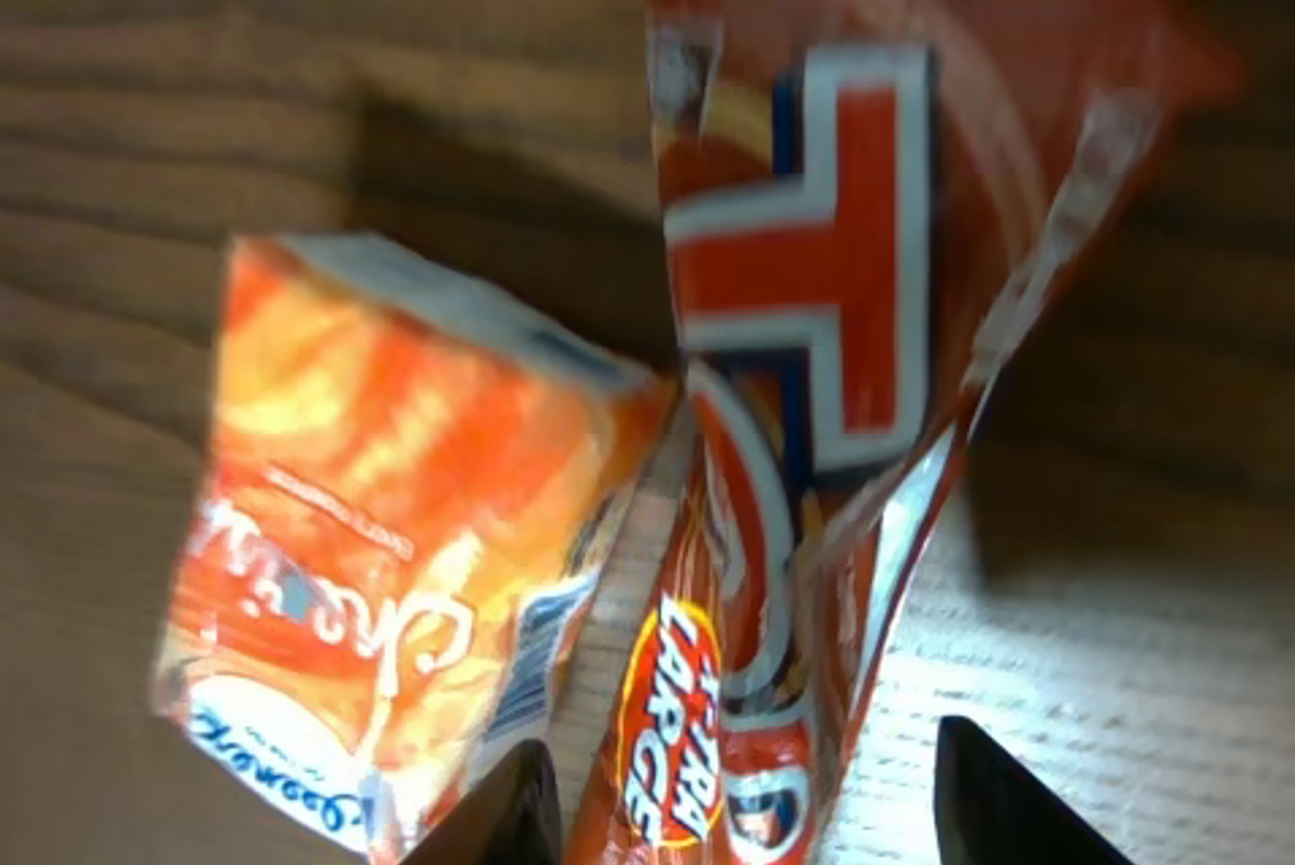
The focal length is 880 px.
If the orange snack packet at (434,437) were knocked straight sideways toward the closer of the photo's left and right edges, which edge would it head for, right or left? left
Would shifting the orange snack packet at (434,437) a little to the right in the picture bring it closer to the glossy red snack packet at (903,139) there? yes
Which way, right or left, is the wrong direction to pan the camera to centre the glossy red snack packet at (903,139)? left
